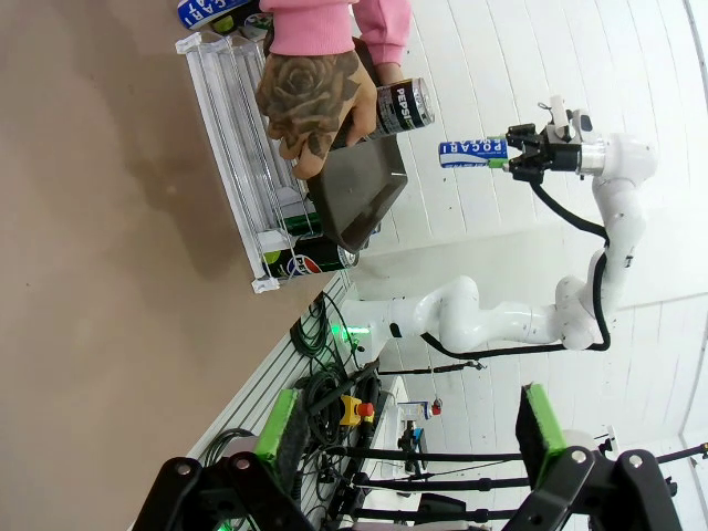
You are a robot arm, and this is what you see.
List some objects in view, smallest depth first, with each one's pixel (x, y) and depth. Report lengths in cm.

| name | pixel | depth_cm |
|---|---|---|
| black green can | [314, 254] | 53.6 |
| black green can | [303, 225] | 61.3 |

